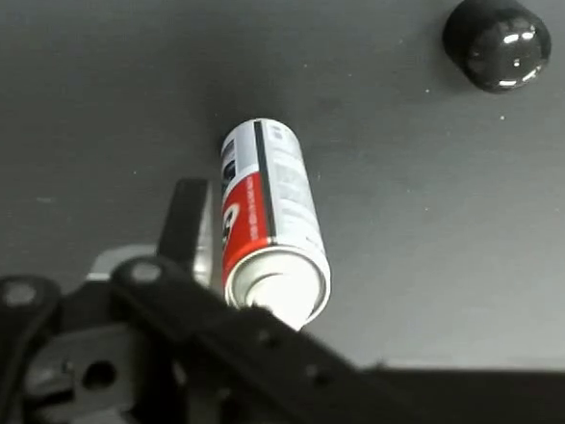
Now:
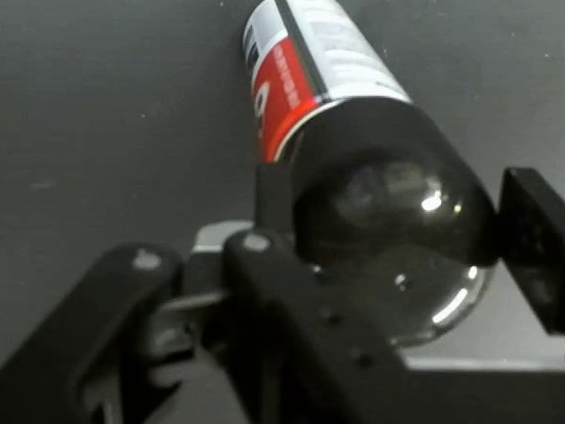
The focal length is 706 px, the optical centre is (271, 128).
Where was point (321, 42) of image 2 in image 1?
[279, 189]
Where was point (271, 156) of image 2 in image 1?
[231, 267]
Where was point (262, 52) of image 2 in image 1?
[238, 174]
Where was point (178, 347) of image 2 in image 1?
on the gripper
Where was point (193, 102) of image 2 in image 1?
[173, 172]
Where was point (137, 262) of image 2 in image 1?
on the gripper
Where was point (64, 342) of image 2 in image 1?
on the gripper
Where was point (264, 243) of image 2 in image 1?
on the gripper
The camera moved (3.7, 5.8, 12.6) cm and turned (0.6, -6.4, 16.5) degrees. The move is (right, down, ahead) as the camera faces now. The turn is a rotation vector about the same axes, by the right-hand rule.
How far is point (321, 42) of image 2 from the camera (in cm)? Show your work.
Match in image 1: (279, 189)
Lens distortion: small
With the camera's turn undone = (279, 189) rotated by (-0.6, 6.4, -16.5) degrees = (376, 181)
Disparity in y = 181 - 42 = 139 px
Pixels from centre = 181 - 128 = 53 px
Depth = (focal length * move down - pixels from centre * move ahead) / disparity = (706 * 5.8 - 53 * 12.6) / 139 = (4094.8 - 667.8) / 139 = 3427 / 139 = 24.7 cm
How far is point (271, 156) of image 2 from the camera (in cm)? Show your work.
Match in image 1: (231, 267)
Lens distortion: small
With the camera's turn undone = (231, 267) rotated by (-0.6, 6.4, -16.5) degrees = (351, 269)
Disparity in y = 269 - 156 = 113 px
Pixels from centre = 269 - 128 = 141 px
Depth = (focal length * move down - pixels from centre * move ahead) / disparity = (706 * 5.8 - 141 * 12.6) / 113 = (4094.8 - 1776.6) / 113 = 2318.2 / 113 = 20.5 cm
